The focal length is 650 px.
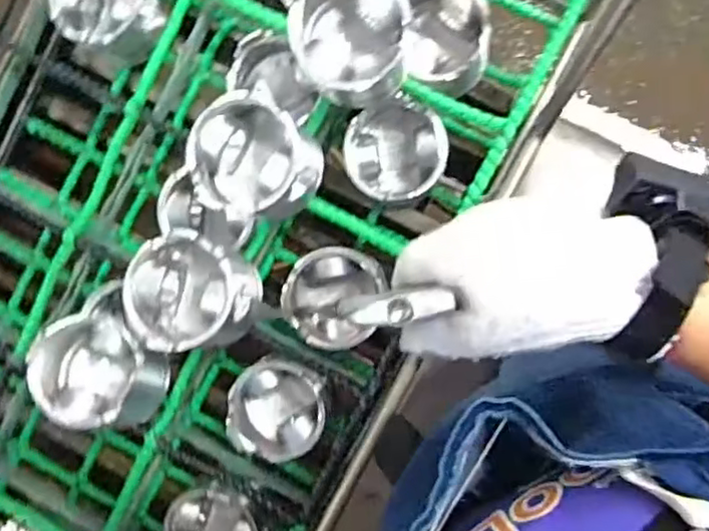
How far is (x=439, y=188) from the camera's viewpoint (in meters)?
0.650

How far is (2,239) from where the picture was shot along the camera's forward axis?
0.726 metres

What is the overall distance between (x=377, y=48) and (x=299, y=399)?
34.5 cm

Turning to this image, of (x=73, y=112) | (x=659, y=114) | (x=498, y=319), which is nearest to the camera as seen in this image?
(x=498, y=319)

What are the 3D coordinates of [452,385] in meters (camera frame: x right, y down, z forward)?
(0.115, 0.140, 0.767)

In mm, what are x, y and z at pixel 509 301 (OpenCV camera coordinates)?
(77, 18, 324)

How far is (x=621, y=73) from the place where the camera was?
4.360 feet

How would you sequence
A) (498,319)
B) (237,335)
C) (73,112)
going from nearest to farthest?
(498,319)
(237,335)
(73,112)

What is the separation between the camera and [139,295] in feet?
1.731

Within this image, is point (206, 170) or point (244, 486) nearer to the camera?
point (206, 170)

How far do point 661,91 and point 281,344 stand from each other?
3.465 feet

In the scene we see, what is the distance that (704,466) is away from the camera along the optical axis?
25.8 cm

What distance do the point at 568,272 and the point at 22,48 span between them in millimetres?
584

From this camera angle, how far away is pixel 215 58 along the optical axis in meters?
0.682

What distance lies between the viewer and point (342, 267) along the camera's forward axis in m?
0.606

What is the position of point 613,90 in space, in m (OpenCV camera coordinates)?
(0.529, -0.358, 1.332)

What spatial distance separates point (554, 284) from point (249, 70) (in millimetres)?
420

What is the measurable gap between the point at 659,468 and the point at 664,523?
0.023 metres

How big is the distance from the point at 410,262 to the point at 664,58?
1.157m

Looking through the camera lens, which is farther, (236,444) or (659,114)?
(659,114)

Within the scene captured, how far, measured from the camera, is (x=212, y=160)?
1.720ft

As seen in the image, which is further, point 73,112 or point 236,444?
point 73,112

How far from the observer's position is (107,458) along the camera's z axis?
0.728 meters
